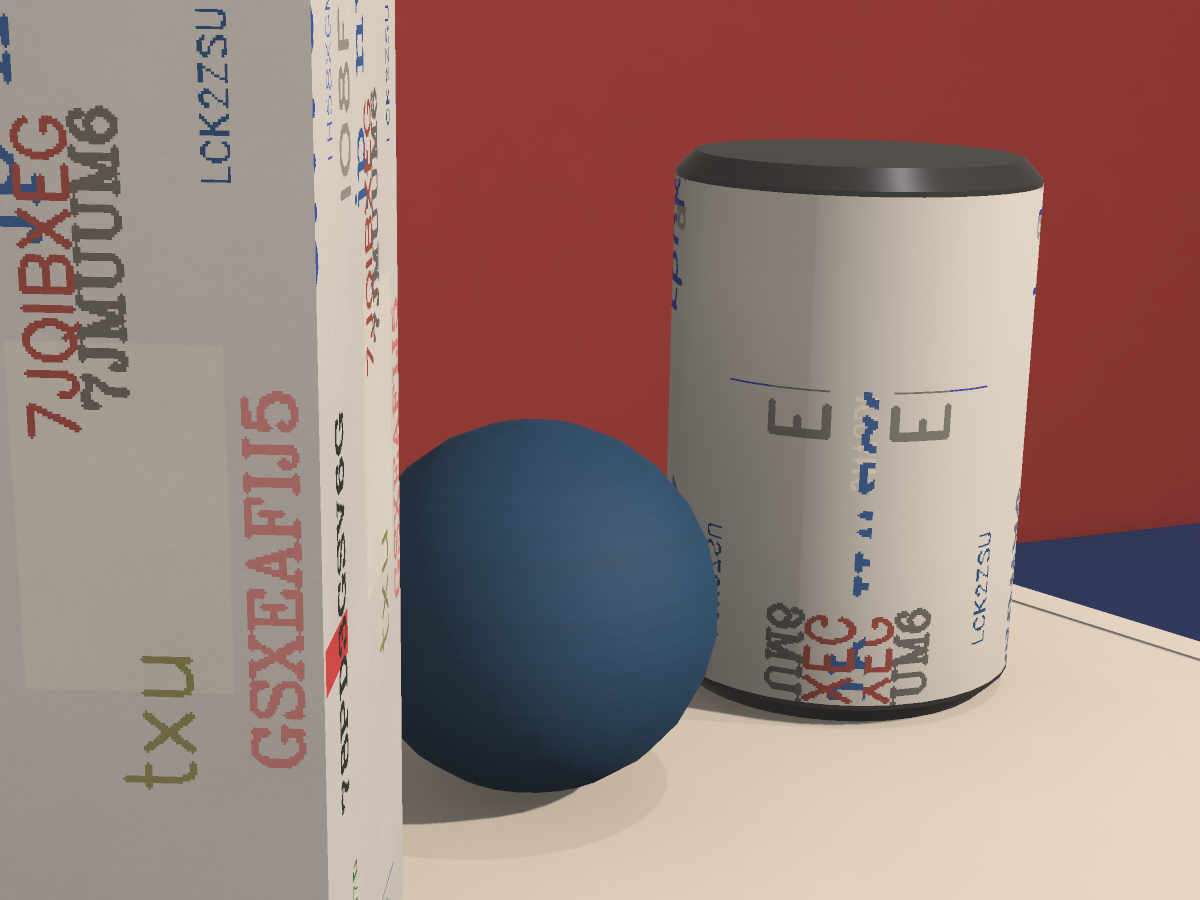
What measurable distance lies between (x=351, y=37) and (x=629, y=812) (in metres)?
0.158

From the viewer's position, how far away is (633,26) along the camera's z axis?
113.20 inches

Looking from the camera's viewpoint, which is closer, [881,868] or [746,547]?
[881,868]

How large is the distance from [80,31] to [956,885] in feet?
0.634

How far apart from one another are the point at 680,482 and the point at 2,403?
0.189 m

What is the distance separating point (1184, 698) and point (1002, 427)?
7.4 centimetres

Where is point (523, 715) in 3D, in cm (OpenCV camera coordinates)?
(-1.3, 4.4, 30.0)

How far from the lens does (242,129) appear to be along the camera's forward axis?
0.196 metres

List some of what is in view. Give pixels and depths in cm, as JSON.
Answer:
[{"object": "can", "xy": [854, 414], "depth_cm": 34.5}]

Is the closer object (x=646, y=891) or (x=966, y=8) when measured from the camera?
(x=646, y=891)

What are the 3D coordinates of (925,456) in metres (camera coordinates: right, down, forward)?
(0.062, 0.001, 0.349)

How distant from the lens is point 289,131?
0.642ft

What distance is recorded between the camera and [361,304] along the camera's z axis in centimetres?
23.3

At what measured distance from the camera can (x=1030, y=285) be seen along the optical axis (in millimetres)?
359

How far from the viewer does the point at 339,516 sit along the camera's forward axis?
0.219m

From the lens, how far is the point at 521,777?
1.020ft

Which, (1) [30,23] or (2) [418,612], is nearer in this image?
(1) [30,23]

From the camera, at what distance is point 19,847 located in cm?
21.7
